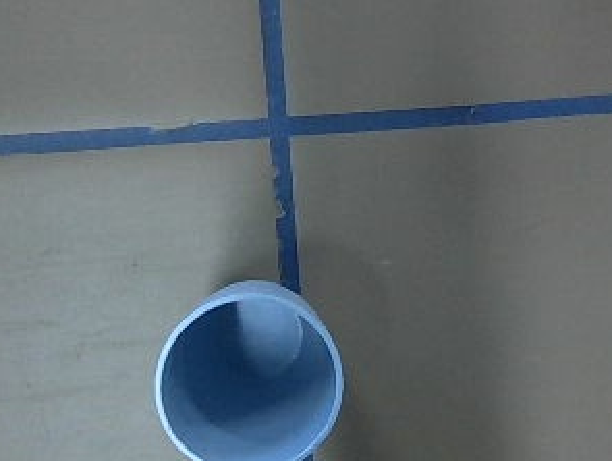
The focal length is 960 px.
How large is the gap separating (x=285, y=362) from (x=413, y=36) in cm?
18.3

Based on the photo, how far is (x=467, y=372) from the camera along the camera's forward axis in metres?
0.516

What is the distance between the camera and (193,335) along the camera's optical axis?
488 millimetres

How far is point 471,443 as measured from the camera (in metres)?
0.520

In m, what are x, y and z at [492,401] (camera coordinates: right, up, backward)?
(0.102, -0.094, -0.518)

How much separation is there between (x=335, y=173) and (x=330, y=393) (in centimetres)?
13.0

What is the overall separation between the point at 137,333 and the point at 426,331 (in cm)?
15.2

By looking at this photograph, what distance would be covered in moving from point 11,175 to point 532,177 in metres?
0.268

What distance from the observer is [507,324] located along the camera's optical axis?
513mm

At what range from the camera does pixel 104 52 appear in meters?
0.493

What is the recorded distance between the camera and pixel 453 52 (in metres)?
0.498

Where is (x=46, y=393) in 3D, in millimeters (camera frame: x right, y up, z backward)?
(-135, -85, -510)

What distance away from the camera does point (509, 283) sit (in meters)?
0.511

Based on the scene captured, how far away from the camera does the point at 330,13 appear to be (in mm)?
494

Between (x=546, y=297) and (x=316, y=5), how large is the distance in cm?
19.6

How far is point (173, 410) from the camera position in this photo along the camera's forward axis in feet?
1.374

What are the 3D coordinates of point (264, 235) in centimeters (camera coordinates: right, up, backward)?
(-2.1, -0.3, -50.5)

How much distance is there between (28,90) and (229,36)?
10.3 centimetres
